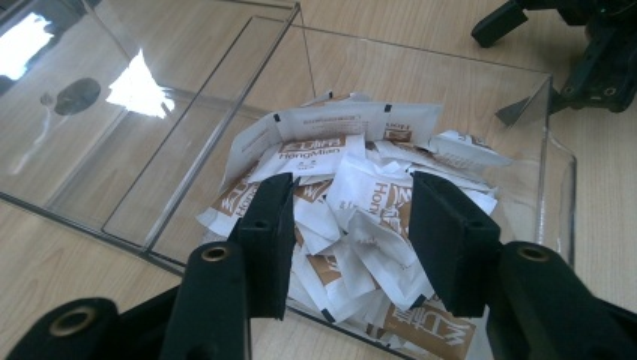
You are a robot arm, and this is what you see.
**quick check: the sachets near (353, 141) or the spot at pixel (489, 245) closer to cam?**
the spot at pixel (489, 245)

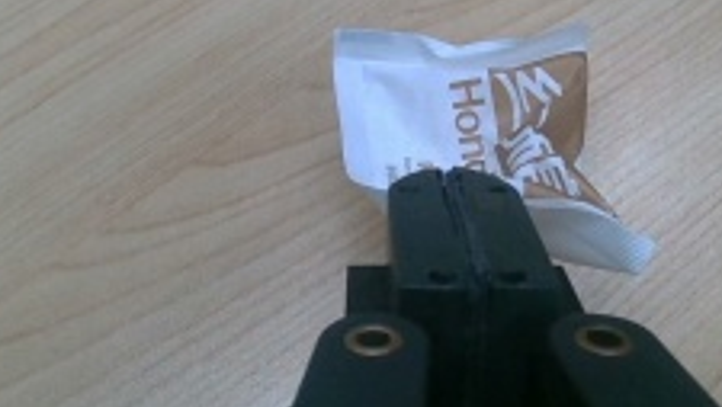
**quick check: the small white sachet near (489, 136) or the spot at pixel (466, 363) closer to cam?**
the spot at pixel (466, 363)

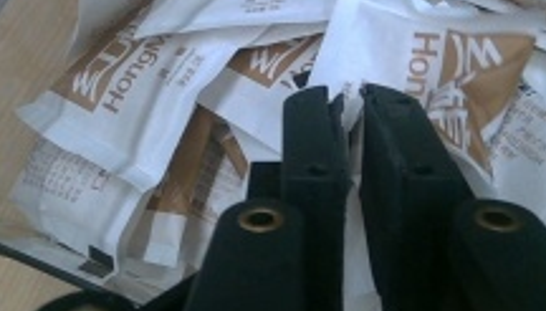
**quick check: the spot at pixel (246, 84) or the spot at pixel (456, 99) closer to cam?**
the spot at pixel (456, 99)

